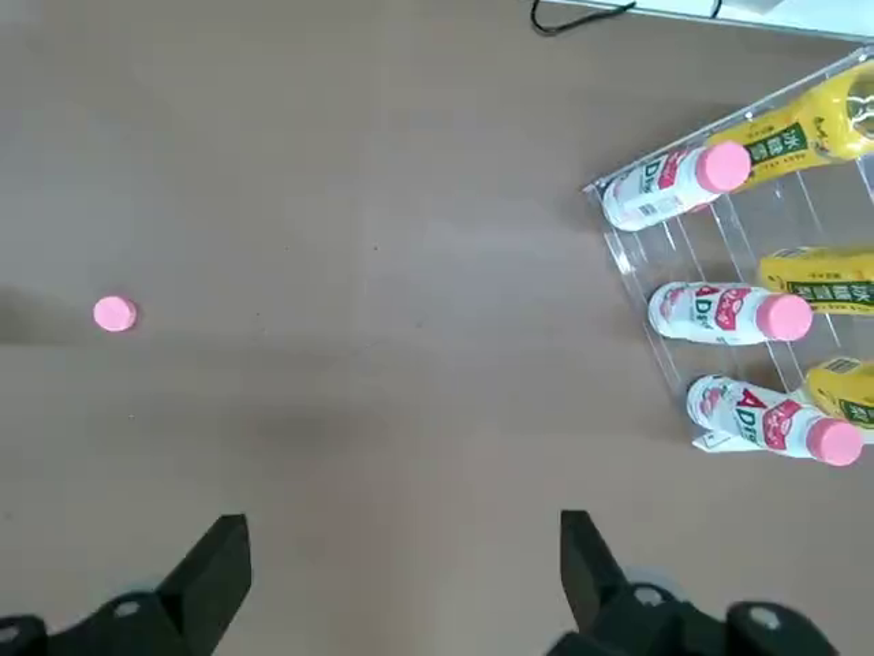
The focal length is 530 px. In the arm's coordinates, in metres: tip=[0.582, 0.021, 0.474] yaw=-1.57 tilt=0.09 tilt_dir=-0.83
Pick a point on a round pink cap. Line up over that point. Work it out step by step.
Round pink cap: pixel (724, 167)
Going straight down, the gripper lands at: (405, 356)
Offset right in the image ≈ 0.263 m
Offset up in the image ≈ 0.171 m
Image right, in the arm's axes = (cos(yaw), sin(yaw)) = (cos(-1.57), sin(-1.57)) = (0.001, -1.000)
Image up, in the arm's axes = (-sin(yaw), cos(yaw)) = (1.000, 0.001)
Move = offset right * image right + offset up * image up = 0.263 * (0.001, -1.000) + 0.171 * (1.000, 0.001) = (0.171, -0.263) m
Goal = tip + move = (0.582, 0.021) + (0.171, -0.263) = (0.753, -0.242) m
Distance to move = sqrt(0.171^2 + (-0.263)^2) = 0.314 m
Lined up to begin with (within 0.02 m)? 0.314 >= 0.02, so no
